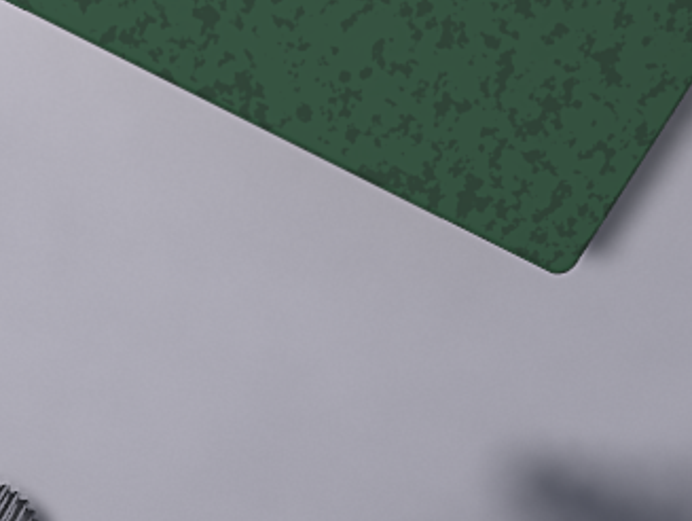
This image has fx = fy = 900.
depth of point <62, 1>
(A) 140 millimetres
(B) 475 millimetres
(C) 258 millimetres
A
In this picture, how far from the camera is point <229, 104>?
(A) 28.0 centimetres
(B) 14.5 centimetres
B
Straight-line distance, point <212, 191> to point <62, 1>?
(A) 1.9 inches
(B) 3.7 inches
A
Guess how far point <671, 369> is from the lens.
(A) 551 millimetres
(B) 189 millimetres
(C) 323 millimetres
B
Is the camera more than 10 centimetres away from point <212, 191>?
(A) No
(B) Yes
B
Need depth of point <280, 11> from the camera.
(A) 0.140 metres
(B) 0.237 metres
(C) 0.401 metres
A
